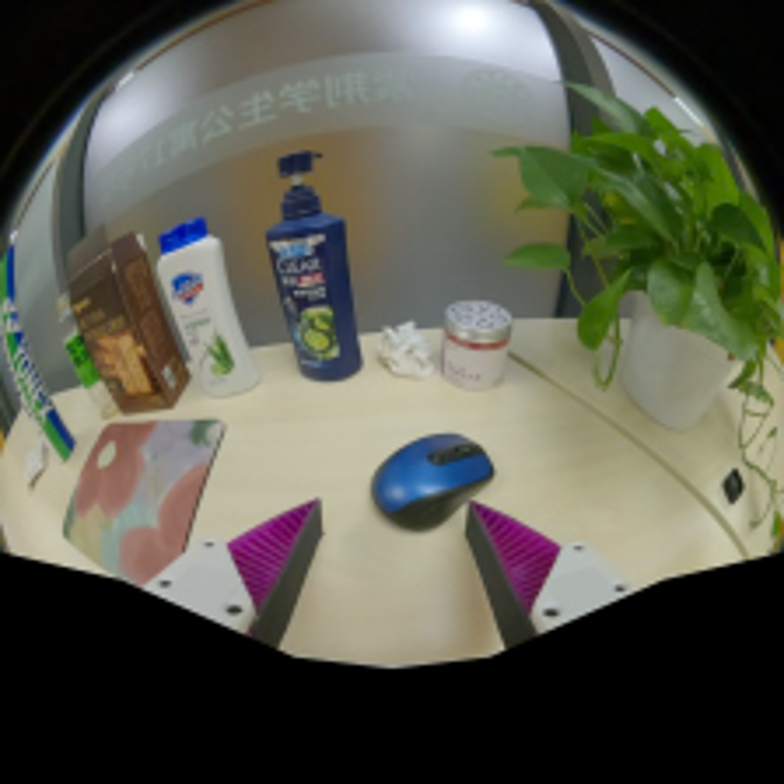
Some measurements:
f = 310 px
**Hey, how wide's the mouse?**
53 millimeters

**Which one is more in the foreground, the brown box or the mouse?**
the mouse

